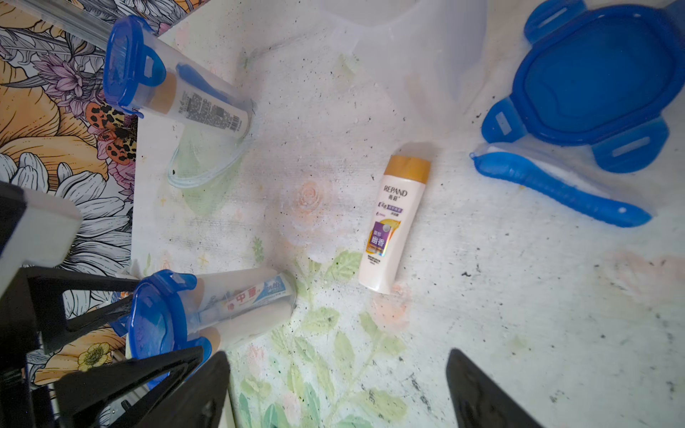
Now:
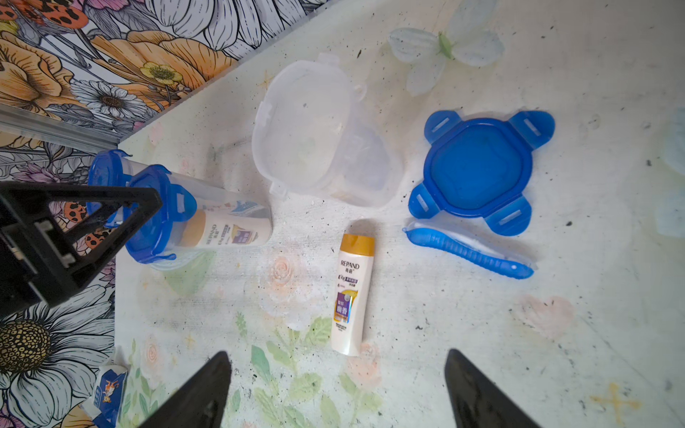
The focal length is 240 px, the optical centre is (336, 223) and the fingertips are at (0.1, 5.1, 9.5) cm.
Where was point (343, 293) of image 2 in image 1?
[381, 222]
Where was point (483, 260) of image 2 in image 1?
[576, 199]
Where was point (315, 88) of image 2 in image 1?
out of view
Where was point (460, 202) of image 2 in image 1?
[560, 122]
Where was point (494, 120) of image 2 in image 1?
[642, 7]
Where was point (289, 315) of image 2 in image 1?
[311, 245]
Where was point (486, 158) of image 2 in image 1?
[615, 64]
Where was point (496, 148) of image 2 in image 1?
[635, 49]
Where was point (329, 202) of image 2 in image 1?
[376, 120]
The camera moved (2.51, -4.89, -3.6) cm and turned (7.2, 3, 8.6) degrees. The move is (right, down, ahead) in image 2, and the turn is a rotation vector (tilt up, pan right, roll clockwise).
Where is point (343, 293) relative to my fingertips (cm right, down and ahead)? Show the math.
Match in image 1: (381, 222)
Lens distortion: small, but non-square pixels can throw off triangulation
Estimated depth: about 26.2 cm
Right of the camera: about 0.8 cm
Down from the camera: about 7.1 cm
Offset = (right, down, depth) - fingertips = (0.8, 7.1, 26.2) - (0.1, 5.1, 9.5) = (0.7, 2.0, 16.7) cm
Is that point where the fingertips would close? no
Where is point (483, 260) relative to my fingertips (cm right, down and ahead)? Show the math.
Match in image 1: (576, 199)
Lens distortion: small
With the camera's turn undone = (576, 199) rotated by (-7.2, -3, -8.6) degrees = (546, 197)
Shift in x = 546 - 483 = 63 px
Pixels from centre = 546 - 336 = 210 px
Depth = (focal length * move right - pixels from centre * move ahead) / shift = (240 * 2.51 - 210 * (-3.6)) / 63 = (602.4 - (-756)) / 63 = 1358.4 / 63 = 21.6 cm
Right of the camera: about 13.3 cm
Down from the camera: about 3.1 cm
Offset = (right, down, depth) - fingertips = (13.3, 3.1, 21.6) - (0.1, 5.1, 9.5) = (13.2, -2.0, 12.1) cm
Is that point where the fingertips would close? no
